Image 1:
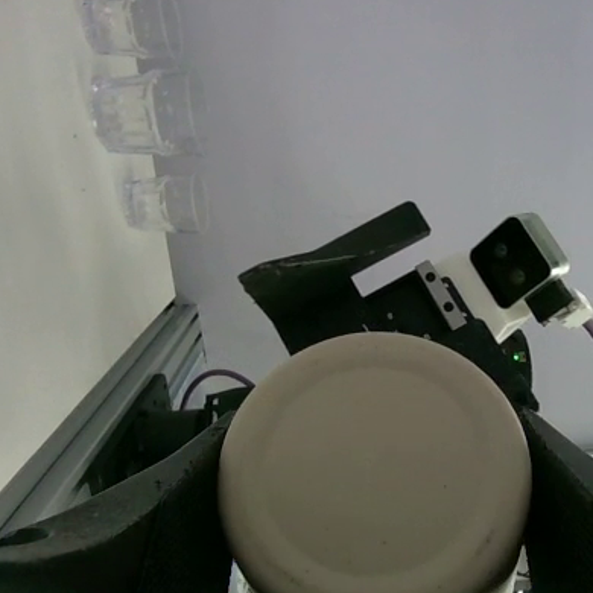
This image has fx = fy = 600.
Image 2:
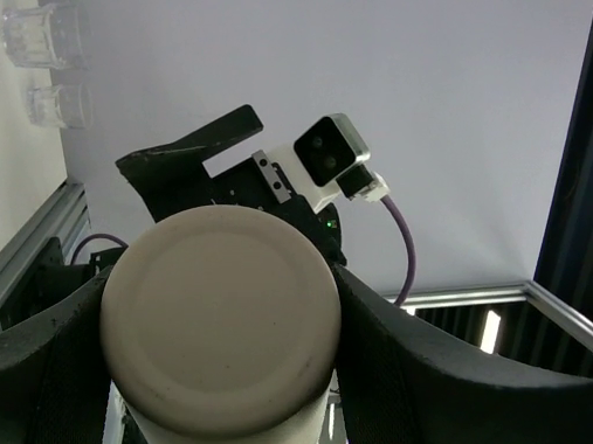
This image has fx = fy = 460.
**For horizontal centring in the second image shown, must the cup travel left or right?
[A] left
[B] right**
[B]

